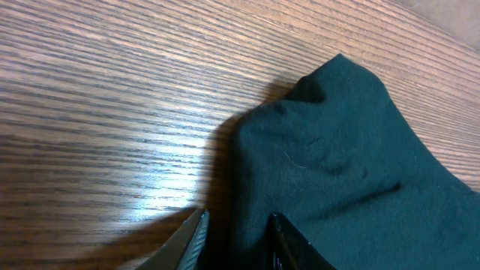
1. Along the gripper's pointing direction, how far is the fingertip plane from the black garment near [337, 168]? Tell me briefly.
Close to 4.4 cm.
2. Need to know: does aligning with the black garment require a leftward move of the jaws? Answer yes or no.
no
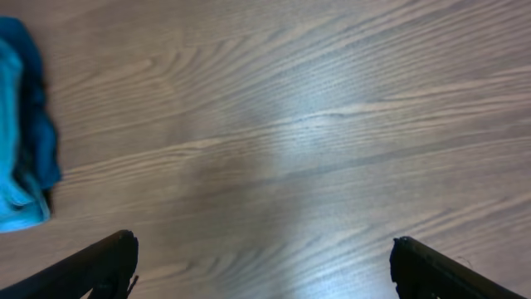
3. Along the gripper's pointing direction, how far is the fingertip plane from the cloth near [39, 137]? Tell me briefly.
Close to 24.6 cm.
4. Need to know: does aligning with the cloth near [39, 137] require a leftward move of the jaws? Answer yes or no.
yes
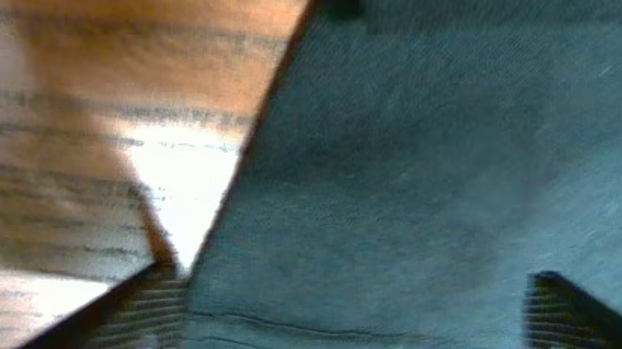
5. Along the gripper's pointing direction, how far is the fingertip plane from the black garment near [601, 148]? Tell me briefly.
Close to 1.6 cm.
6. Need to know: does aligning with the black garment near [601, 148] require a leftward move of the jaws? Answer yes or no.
no
